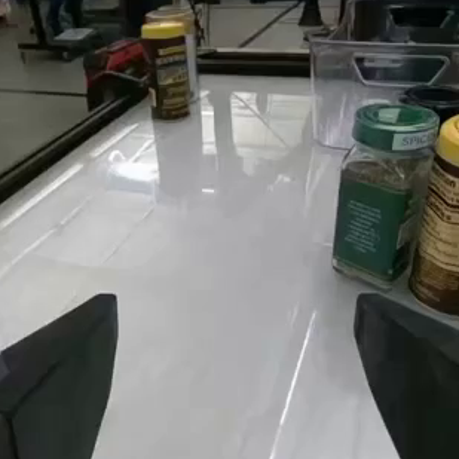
Measuring sideways from the green-lidded jar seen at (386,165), which edge of the frame, left or right, could a ruler reach only in the longest distance? left
To push the green-lidded jar out of the shot without it ever being centred, should the camera turn right or left? left
